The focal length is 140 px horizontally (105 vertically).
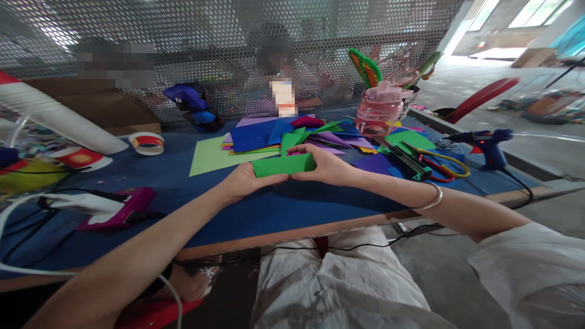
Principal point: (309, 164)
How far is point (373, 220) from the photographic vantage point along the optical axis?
241mm

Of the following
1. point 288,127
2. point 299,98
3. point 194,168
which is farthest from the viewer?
point 299,98

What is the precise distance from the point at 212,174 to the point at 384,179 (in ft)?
1.25

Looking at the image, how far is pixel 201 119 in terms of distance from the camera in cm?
47.8

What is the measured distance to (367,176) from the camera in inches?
8.52

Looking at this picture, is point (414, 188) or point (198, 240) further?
point (198, 240)

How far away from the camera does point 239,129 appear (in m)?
0.51

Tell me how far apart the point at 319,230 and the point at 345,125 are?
1.263ft

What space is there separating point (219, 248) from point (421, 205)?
12.57 inches

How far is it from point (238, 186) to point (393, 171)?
31.4 centimetres

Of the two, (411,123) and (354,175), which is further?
(411,123)

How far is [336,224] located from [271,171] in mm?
162

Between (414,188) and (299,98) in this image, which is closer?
(414,188)

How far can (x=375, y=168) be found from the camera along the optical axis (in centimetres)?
33.3

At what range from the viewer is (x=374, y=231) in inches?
19.07

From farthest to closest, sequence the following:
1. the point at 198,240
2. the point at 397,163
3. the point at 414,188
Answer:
the point at 397,163
the point at 198,240
the point at 414,188

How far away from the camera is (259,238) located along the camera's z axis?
0.23 m

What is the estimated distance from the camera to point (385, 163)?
33.9 cm

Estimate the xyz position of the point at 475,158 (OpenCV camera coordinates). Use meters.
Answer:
(0.394, -0.019, 0.339)

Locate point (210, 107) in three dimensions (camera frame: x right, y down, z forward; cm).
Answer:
(-34.1, -26.1, 49.8)

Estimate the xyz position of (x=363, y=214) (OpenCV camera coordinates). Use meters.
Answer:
(0.095, 0.116, 0.251)

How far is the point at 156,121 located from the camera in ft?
1.69

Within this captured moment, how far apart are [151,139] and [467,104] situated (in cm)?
160.0
